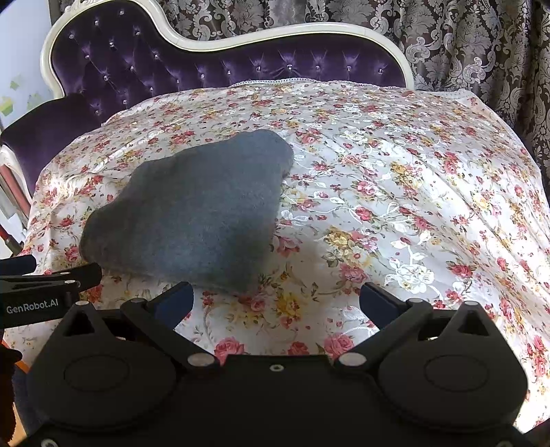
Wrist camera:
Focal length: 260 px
Question: Farther one, the surface at column 381, row 259 or the surface at column 393, row 112?
Answer: surface at column 393, row 112

Question: Say whether the surface at column 294, row 180 sits closer to the lens than the surface at column 467, row 127 does. Answer yes or no.
Answer: Yes

Question: The surface at column 381, row 259 from the surface at column 294, row 180, distance, in mm? A rough figure will do.
Answer: 147

Question: Which is at less depth: the surface at column 188, row 29 or the surface at column 68, row 207?
Answer: surface at column 68, row 207

Question: Calculate the distance from the surface at column 68, row 207 to the surface at column 188, row 29. [mm] A rough figure will do.
Answer: 700

Question: So how far away from us is the surface at column 166, row 41 in this picture, in mm? A rough figure will do.
Answer: 630

